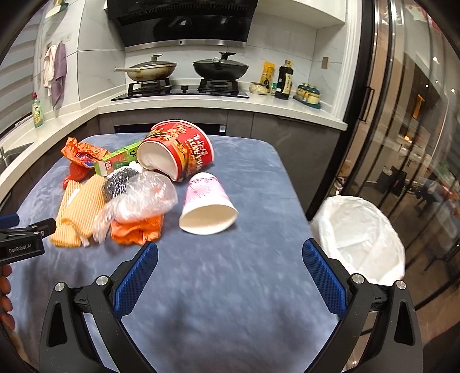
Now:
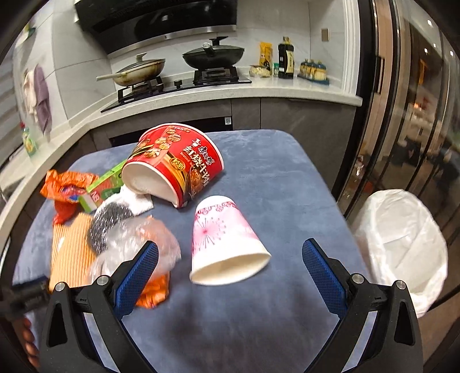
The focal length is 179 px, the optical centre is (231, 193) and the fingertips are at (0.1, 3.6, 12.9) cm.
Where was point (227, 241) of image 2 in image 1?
[209, 197]
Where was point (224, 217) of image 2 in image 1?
[209, 185]
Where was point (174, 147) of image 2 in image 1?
[181, 137]
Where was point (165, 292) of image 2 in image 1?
[158, 233]
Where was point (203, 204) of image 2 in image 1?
[195, 177]
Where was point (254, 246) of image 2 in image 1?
[228, 203]
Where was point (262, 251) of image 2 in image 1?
[232, 207]
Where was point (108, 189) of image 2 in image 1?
[120, 162]
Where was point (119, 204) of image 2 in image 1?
[133, 169]
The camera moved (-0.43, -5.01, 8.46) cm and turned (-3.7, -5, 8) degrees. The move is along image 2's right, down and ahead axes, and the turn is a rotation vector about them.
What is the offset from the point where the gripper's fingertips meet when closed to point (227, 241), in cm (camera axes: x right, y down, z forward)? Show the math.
Match in image 1: (209, 197)
Lens distortion: small
With the camera's turn undone = (209, 197) rotated by (3.7, 5, -8) degrees = (225, 187)
Shift in y = 187 - 241 = -54 px
Pixels from centre = 187 - 193 = -6 px
Depth = (focal length * move down - pixels from centre * move ahead) / shift = (179 * (-5.01) - (-6) * 8.46) / (-54) = (-896.79 - (-50.76)) / (-54) = -846.03 / (-54) = 15.7 cm
Right of the camera: about -0.4 cm
Down from the camera: about 4.4 cm
From the fingertips = (right, down, depth) - fingertips = (-0.4, 4.4, 15.7) - (0.1, 3.6, 12.9) = (-0.5, 0.8, 2.8) cm
If I closed now, would that point be between the fingertips? no
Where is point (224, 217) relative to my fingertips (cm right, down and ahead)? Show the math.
Match in image 1: (209, 185)
Lens distortion: small
With the camera's turn undone = (209, 185) rotated by (3.7, 5, -8) degrees = (223, 176)
Shift in y = 176 - 217 = -41 px
Pixels from centre = 176 - 193 = -17 px
Depth = (focal length * move down - pixels from centre * move ahead) / shift = (179 * (-5.01) - (-17) * 8.46) / (-41) = (-896.79 - (-143.82)) / (-41) = -752.97 / (-41) = 18.4 cm
Right of the camera = (x - centre x) * depth / focal length = (224 - 231) * 18.4 / 179 = -0.7 cm
Down from the camera = (y - centre y) * depth / focal length = (217 - 193) * 18.4 / 179 = 2.5 cm
From the fingertips = (right, down, depth) - fingertips = (-0.7, 2.5, 18.4) - (0.1, 3.6, 12.9) = (-0.8, -1.1, 5.5) cm
If I closed now, would that point be between the fingertips? no
